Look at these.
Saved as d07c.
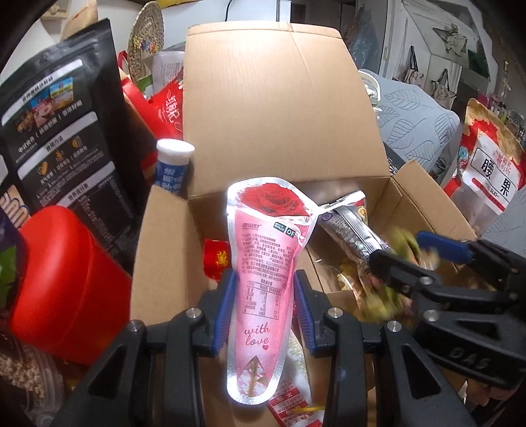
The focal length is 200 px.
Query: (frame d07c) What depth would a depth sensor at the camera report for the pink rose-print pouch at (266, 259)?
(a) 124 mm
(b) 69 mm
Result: a
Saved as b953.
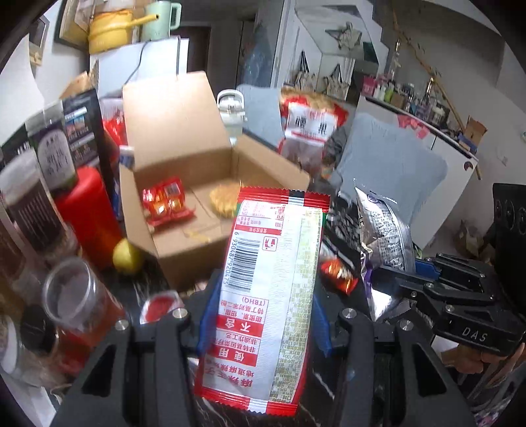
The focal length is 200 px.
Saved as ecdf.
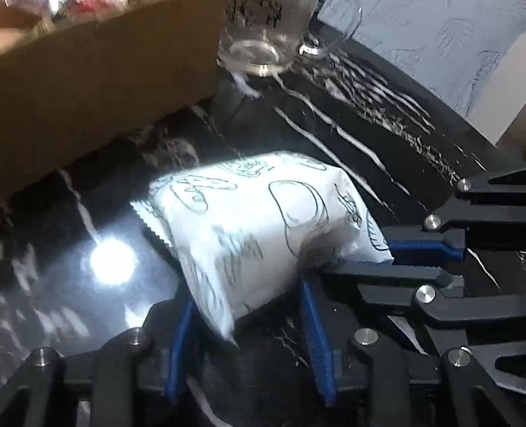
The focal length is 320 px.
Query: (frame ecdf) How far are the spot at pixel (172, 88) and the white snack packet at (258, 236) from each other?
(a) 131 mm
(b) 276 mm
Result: a
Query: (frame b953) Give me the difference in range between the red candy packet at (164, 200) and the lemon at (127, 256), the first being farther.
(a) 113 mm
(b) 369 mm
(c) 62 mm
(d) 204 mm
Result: a
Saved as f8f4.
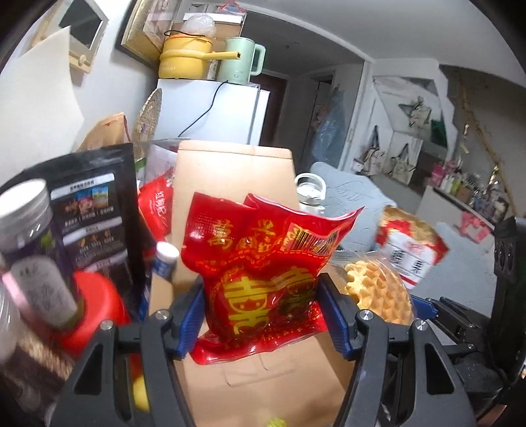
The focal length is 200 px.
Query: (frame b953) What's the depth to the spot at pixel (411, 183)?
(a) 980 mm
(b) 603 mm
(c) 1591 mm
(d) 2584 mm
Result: b
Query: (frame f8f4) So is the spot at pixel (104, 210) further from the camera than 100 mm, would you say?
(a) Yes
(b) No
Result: a
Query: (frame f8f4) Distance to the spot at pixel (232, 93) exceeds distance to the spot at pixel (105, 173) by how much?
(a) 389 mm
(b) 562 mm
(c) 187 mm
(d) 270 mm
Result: b
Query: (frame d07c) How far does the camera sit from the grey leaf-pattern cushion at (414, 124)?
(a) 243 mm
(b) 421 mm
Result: b
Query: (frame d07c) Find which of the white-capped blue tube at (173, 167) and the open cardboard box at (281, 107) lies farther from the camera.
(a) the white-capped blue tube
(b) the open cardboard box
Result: b
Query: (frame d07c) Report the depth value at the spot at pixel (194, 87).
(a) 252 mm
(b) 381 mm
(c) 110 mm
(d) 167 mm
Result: d
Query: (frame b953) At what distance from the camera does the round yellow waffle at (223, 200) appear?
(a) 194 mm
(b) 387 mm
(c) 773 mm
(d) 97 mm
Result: b
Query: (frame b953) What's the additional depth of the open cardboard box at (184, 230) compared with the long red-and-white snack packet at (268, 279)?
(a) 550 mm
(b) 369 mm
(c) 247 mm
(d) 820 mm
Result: c
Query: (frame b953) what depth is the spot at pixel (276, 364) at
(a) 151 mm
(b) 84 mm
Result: b
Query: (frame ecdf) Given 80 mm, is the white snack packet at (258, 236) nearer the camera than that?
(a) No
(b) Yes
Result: a
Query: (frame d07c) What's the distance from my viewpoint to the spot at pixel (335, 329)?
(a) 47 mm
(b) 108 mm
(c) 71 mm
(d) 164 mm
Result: c
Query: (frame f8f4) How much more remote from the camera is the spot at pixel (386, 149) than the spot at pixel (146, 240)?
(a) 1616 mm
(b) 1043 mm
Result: a
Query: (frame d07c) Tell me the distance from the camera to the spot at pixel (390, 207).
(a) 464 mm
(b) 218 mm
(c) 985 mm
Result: b
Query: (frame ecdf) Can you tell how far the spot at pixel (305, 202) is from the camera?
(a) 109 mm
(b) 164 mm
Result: a
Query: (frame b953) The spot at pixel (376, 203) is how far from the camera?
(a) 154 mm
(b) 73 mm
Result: a
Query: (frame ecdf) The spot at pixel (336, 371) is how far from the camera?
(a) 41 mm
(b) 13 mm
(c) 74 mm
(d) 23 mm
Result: c
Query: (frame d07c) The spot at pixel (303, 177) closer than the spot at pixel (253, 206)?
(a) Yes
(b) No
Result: b
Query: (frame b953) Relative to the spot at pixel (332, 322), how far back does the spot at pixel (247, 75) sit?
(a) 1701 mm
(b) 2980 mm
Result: a
